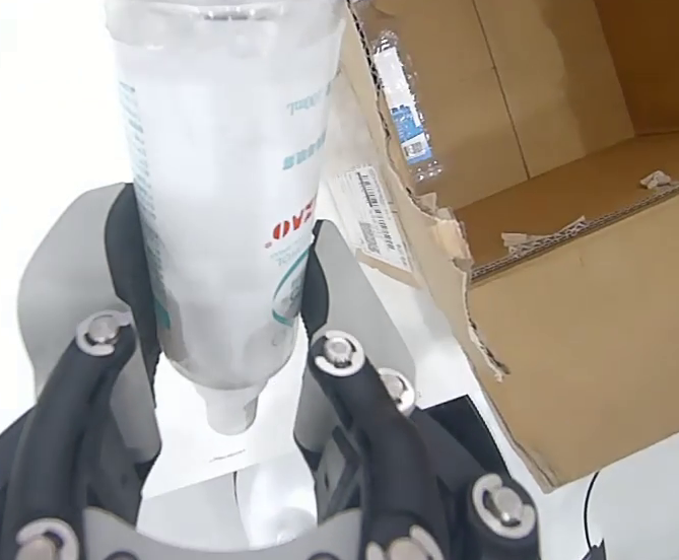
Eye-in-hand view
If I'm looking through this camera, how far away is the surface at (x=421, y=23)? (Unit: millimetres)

About 443 mm.

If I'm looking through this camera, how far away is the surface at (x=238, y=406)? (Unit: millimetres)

About 134 mm.

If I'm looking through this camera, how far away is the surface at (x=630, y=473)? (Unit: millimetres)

About 1415 mm.

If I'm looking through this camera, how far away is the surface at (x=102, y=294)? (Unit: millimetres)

About 93 mm.

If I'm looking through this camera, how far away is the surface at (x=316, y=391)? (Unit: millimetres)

About 93 mm.

